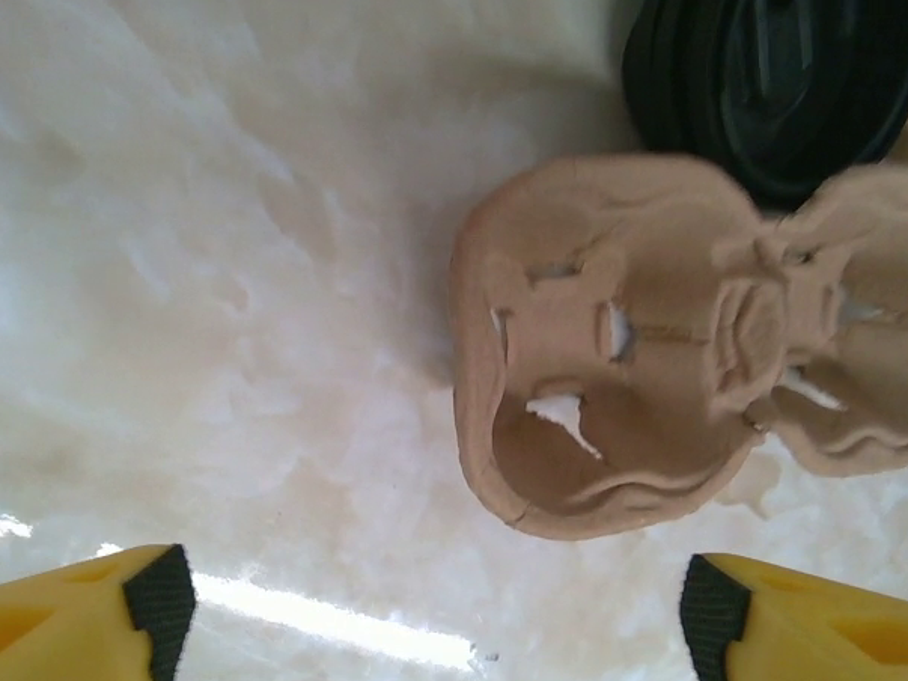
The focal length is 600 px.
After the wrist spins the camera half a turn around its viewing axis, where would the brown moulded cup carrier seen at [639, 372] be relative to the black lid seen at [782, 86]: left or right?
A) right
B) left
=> A
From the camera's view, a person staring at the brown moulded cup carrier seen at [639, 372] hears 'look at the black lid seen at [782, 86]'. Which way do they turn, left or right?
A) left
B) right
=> B
